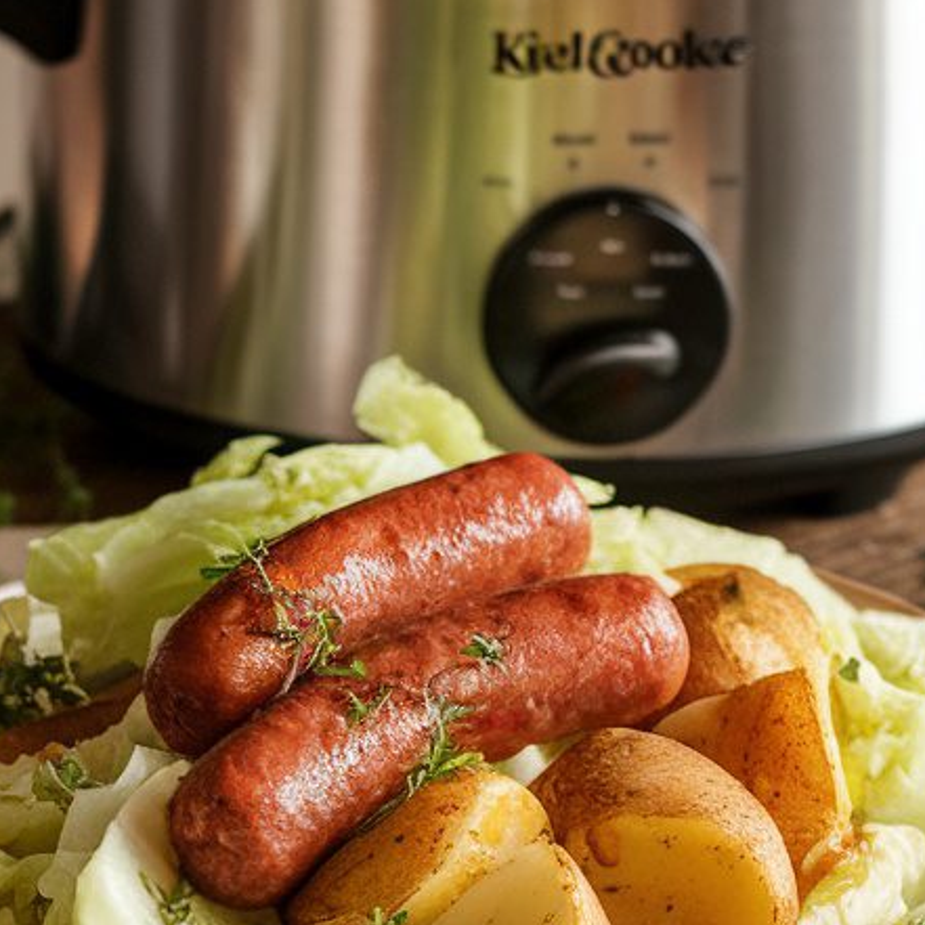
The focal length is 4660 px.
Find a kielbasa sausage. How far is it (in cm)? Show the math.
Location: (418, 722)
Endpoints: (177, 844), (672, 603)
Span in the image = sqrt((672 - 177)**2 + (844 - 603)**2) = 551 px
Physical span ~ 12.0 cm
Depth = focal length * physical span / span in the image = 4660 * 12.0 / 551 = 101.5 cm
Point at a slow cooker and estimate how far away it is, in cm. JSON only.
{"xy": [548, 59], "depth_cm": 129.0}
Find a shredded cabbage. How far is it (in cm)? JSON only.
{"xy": [116, 789], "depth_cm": 101.5}
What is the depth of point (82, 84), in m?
1.369
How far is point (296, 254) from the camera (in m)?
1.321
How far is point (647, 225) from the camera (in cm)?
130.5
